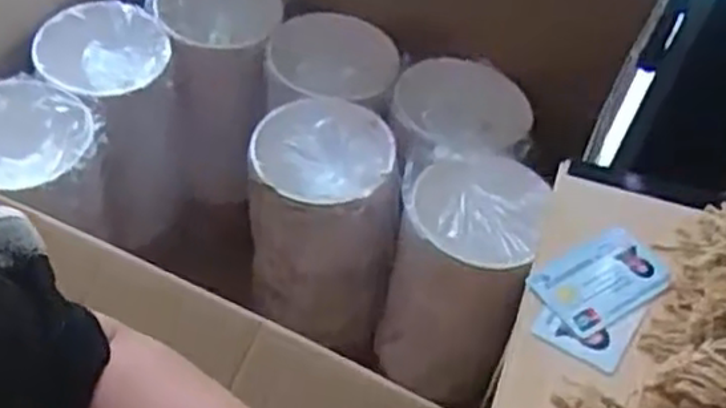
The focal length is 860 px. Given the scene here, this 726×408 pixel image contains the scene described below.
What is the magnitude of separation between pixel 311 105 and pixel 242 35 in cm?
16.9

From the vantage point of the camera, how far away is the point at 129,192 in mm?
1003

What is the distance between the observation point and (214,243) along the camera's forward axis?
4.401 ft

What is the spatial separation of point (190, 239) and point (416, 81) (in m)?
0.446

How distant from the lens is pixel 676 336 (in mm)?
533

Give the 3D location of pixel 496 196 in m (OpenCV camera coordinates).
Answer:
(0.154, -0.009, 1.002)

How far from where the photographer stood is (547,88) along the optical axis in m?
1.337

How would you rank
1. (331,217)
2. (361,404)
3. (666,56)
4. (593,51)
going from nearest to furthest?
1. (361,404)
2. (331,217)
3. (666,56)
4. (593,51)

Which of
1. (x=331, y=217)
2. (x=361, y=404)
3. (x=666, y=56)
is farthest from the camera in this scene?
(x=666, y=56)

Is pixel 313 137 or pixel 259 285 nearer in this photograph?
pixel 313 137

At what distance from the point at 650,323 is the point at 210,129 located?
31.33 inches

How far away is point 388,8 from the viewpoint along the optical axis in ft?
4.339

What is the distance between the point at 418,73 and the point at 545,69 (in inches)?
9.72

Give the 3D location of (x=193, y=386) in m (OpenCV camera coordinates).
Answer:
(-0.070, 0.075, 0.352)

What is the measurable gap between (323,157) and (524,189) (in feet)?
0.774

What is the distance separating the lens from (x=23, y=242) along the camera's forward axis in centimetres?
33.6

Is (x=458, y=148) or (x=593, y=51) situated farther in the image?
(x=593, y=51)

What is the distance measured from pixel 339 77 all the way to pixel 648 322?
24.62 inches

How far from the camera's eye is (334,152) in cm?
102.0

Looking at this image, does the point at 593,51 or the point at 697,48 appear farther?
the point at 593,51

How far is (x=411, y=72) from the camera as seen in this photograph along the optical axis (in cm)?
116.2

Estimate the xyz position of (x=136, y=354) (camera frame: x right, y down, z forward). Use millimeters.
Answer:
(-97, 64, 364)

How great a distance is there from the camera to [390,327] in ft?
3.685
